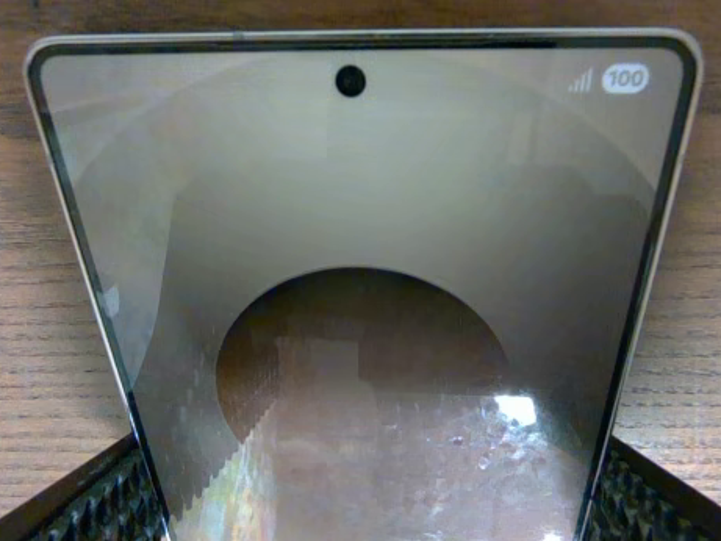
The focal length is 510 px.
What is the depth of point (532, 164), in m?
0.062
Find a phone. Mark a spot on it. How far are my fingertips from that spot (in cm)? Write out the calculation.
Where the fingertips would meet: pixel (376, 462), depth ≈ 9.5 cm
Phone: pixel (368, 202), depth ≈ 6.5 cm
Ahead = object depth − fingertip depth = 6.5 − 9.5 = -3.0 cm
Right of the fingertips ≈ -0.1 cm
Down from the fingertips ≈ -4.4 cm
Total distance = √(ahead² + right² + down²) = √((-3.0)² + (-0.1)² + (-4.4)²) = 5.3 cm
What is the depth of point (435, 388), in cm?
7.9
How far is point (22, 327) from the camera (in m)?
0.083
